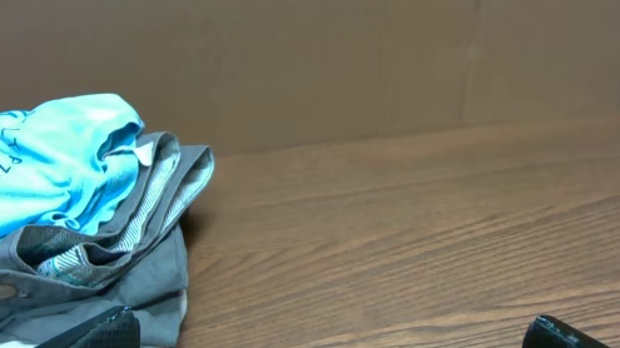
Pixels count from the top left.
Could you check which is nearer to the camera, point (19, 302) or point (412, 64)? point (19, 302)
Camera distance of point (410, 313)? Measure in m. Just the number. 0.320
Which has the larger depth value, point (274, 76) or point (259, 291)? point (274, 76)
Kindly provide the distance between point (410, 313) and point (482, 257). Measure in m. Just the number. 0.105
how far is it point (259, 291) to point (120, 51)
Measure in m. Just the number. 0.357
Give me the depth of point (482, 257). Measure in m. Just the number. 0.374
